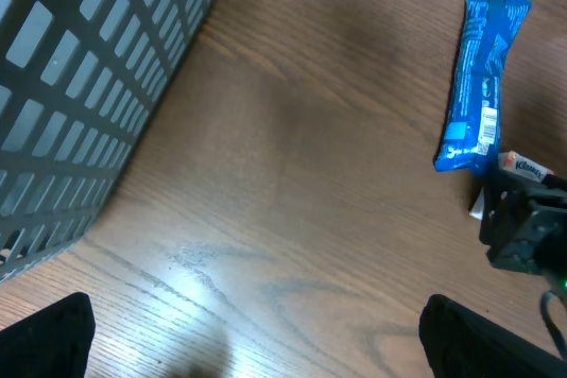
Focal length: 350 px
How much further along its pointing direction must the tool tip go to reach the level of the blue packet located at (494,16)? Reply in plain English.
Around 330 mm forward.
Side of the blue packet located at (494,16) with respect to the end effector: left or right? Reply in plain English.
Right for the blue packet located at (494,16).
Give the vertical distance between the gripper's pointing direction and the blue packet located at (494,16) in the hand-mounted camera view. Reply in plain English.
Roughly 80 mm up.
